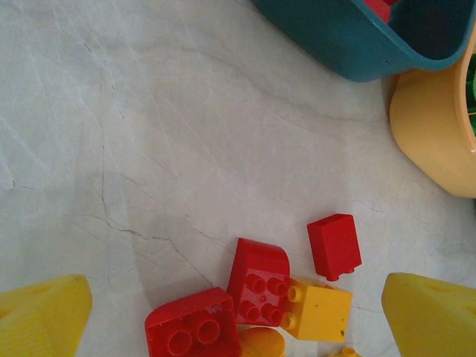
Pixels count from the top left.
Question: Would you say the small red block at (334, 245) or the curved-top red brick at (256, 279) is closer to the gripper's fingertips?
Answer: curved-top red brick

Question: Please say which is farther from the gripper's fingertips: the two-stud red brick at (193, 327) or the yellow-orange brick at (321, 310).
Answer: yellow-orange brick

